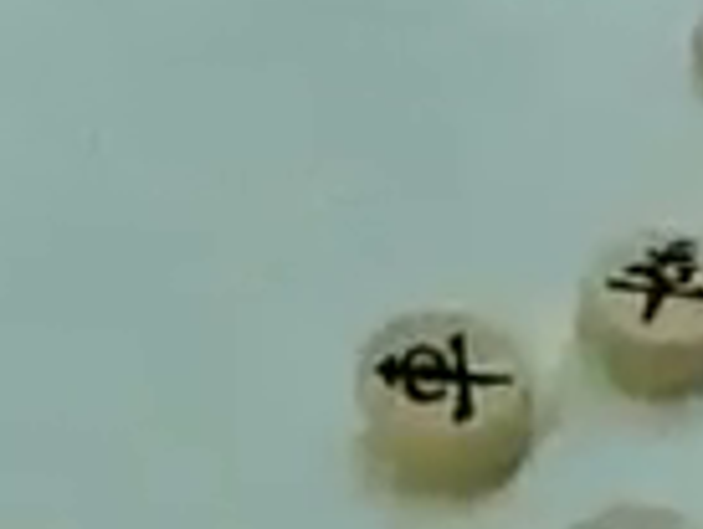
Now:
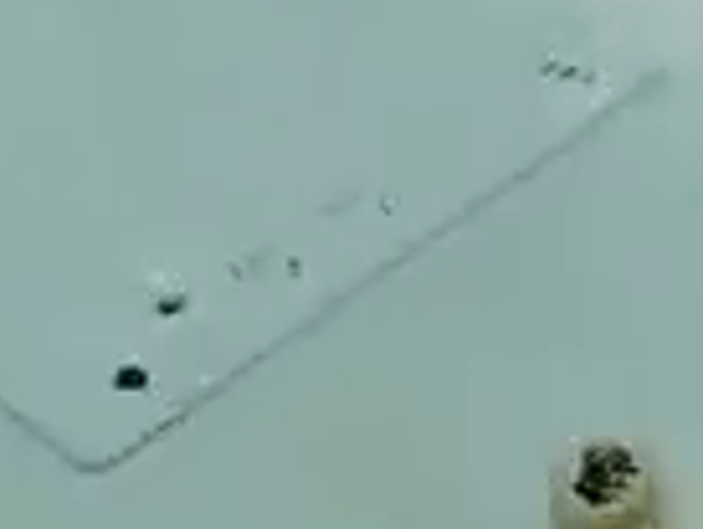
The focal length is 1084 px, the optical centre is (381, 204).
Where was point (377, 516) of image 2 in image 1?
out of view
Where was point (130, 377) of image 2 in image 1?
out of view
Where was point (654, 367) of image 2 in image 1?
out of view
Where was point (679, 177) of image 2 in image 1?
out of view
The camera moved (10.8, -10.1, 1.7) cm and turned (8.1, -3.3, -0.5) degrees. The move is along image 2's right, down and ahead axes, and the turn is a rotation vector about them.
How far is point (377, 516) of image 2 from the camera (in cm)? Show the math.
Match in image 1: out of view, so can't triangulate
Estimated depth ≈ 25.3 cm
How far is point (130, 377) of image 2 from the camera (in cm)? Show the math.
Match in image 1: out of view, so can't triangulate
Estimated depth ≈ 30.8 cm
